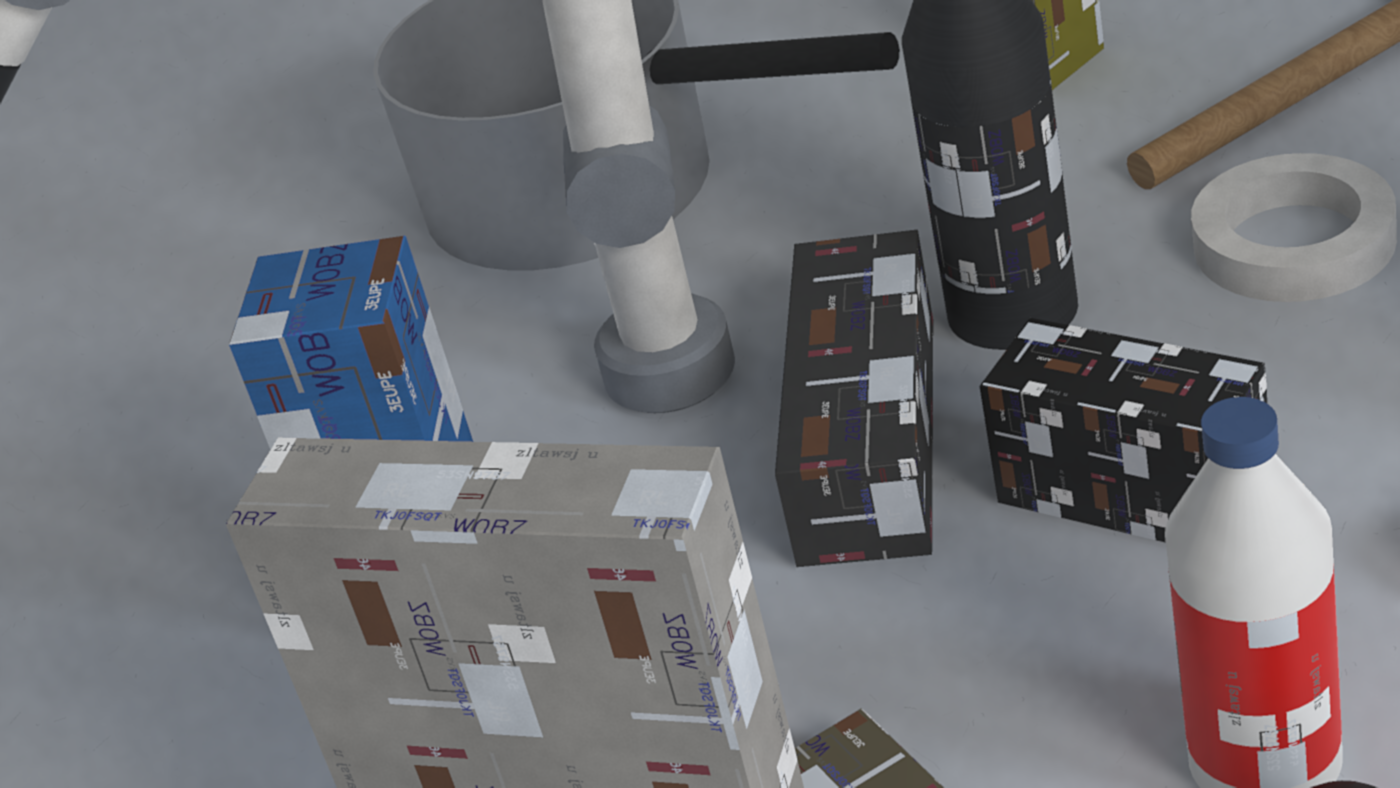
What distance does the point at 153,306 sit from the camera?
1.570 meters

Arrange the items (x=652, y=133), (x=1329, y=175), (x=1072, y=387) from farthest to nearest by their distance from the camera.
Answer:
1. (x=1329, y=175)
2. (x=652, y=133)
3. (x=1072, y=387)

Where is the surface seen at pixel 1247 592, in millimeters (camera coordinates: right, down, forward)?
(224, 81, 975)

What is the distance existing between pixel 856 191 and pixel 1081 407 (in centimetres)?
37.4

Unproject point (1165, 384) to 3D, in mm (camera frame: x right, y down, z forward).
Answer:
(230, -5, 1176)

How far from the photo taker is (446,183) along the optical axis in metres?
1.494

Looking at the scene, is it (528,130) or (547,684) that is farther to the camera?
(528,130)

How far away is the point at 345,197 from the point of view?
1.631 meters

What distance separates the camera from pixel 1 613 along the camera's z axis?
4.415 ft

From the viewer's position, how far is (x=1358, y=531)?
3.884 feet

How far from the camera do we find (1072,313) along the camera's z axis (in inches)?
53.60

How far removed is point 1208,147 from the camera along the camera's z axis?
145.1cm

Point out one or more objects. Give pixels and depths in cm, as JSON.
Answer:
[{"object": "bottle", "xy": [1254, 612], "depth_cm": 98.2}, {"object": "box", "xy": [1104, 423], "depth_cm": 117.4}]

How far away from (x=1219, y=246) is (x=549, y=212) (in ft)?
1.350

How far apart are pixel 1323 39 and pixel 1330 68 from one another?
0.067m

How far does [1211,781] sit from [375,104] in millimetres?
895

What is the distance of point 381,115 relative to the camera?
171.1 cm
